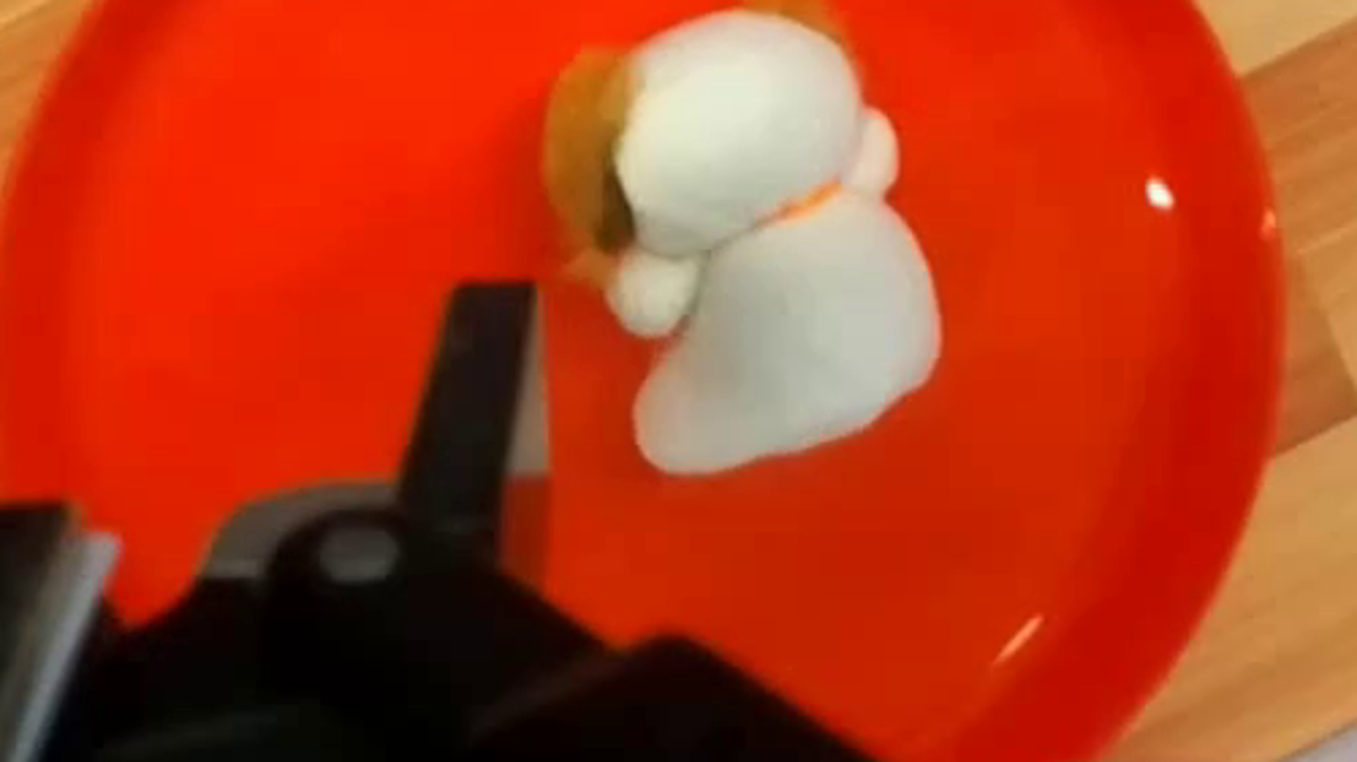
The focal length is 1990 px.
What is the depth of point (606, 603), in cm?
30.4
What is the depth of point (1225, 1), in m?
0.299
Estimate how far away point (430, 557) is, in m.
0.114
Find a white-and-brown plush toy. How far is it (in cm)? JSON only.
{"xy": [723, 150], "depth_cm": 25.3}
